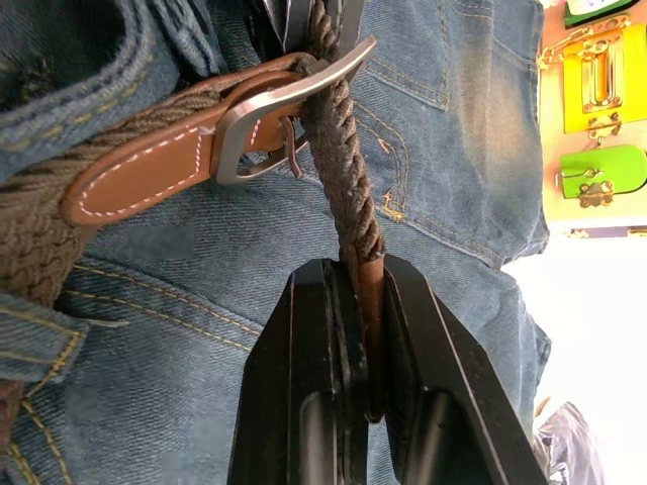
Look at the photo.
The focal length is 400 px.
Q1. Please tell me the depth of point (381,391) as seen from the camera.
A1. Roughly 7.2 centimeters.

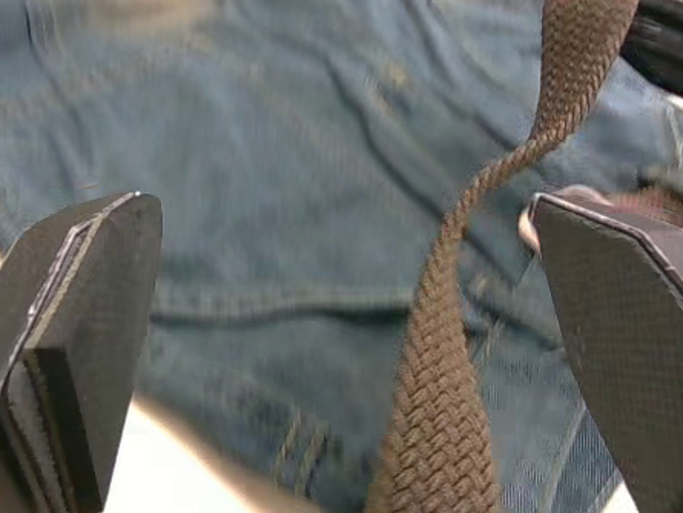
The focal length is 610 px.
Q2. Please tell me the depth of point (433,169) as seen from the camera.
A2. Roughly 31.3 centimeters.

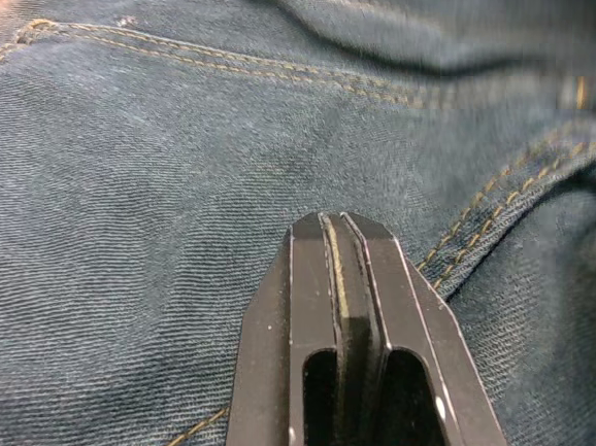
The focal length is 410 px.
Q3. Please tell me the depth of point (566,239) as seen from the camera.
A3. Roughly 8.9 centimeters.

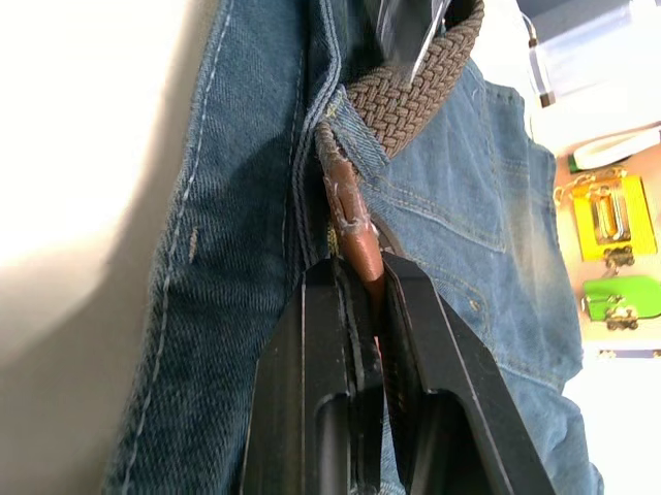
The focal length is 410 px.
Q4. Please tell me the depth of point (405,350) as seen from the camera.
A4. Roughly 6.4 centimeters.

